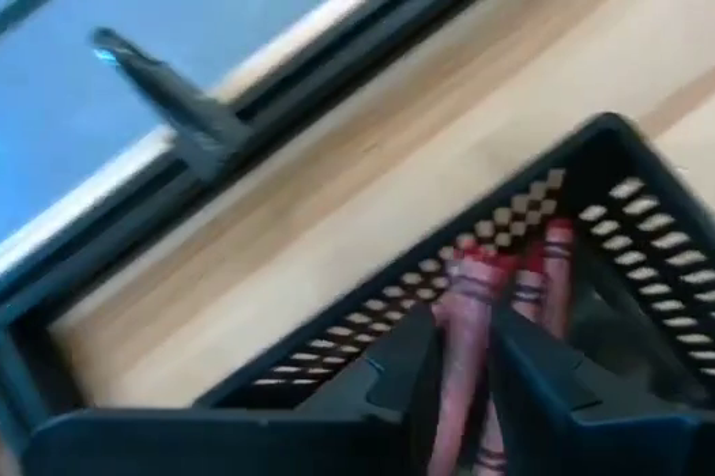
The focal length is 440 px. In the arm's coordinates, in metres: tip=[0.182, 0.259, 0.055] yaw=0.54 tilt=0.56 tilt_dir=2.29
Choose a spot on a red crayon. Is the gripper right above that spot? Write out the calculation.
Red crayon: at (463, 340)
Spot straight below the gripper: (468, 328)
Offset right in the image ≈ -0.003 m
Offset up in the image ≈ -0.004 m
Image right, in the arm's axes = (cos(yaw), sin(yaw)) = (cos(0.54), sin(0.54)) = (0.858, 0.514)
Image up, in the arm's axes = (-sin(yaw), cos(yaw)) = (-0.514, 0.858)
Move = offset right × image right + offset up × image up = -0.003 × (0.858, 0.514) + (-0.004) × (-0.514, 0.858) = (-0.001, -0.005) m
Target = tip + move = (0.182, 0.259) + (-0.001, -0.005) = (0.181, 0.254) m
Distance to move = √((-0.001)² + (-0.005)²) = 0.005 m
Lined up (within 0.02 m)? 0.005 < 0.02, so yes
